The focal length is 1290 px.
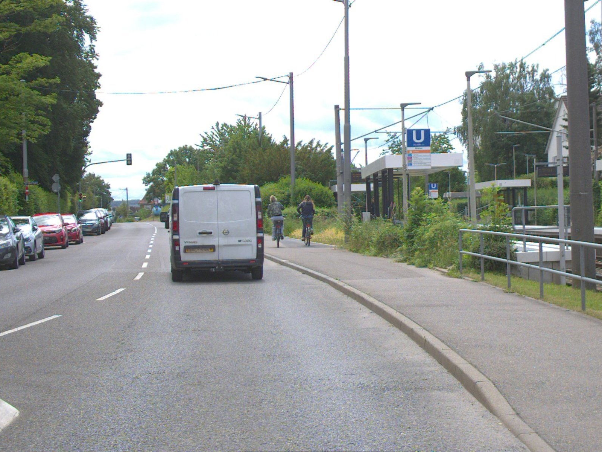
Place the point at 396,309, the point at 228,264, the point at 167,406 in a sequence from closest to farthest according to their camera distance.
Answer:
1. the point at 167,406
2. the point at 396,309
3. the point at 228,264

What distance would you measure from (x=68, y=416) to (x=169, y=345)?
4598 millimetres

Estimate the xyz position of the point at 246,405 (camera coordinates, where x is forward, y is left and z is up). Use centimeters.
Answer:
(970, 41, -134)

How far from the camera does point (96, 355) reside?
12976 mm

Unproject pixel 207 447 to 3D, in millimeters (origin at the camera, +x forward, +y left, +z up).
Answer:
(8047, 581, -1369)

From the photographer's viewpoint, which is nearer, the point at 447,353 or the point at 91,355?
the point at 447,353

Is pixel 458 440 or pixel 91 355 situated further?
pixel 91 355

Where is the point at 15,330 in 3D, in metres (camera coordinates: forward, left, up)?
(15.84, 3.50, -1.27)

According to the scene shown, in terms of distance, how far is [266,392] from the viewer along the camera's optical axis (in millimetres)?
10387

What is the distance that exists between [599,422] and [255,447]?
2385 mm

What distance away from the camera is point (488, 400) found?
31.9 ft

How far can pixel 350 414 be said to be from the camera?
30.6ft

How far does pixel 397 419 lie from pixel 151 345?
5.30m

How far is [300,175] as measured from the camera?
257 ft

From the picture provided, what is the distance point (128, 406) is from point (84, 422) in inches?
22.3

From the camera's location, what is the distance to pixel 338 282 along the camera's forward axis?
24283 millimetres

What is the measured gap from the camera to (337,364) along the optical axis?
12.1 meters

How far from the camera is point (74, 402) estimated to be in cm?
982

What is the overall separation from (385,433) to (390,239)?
28.4 metres

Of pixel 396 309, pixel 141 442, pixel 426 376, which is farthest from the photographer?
pixel 396 309

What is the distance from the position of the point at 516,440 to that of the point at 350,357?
4.40 m

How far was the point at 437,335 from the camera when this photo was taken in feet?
44.3

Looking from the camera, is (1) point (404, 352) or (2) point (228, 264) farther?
(2) point (228, 264)
